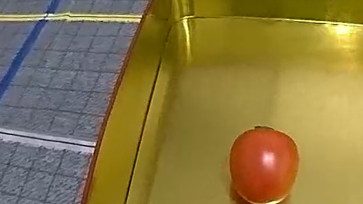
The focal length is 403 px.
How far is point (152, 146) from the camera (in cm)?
20.7
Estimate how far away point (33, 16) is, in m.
0.291
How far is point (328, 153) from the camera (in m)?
0.199
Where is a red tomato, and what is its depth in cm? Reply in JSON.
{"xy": [264, 165], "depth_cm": 16.7}
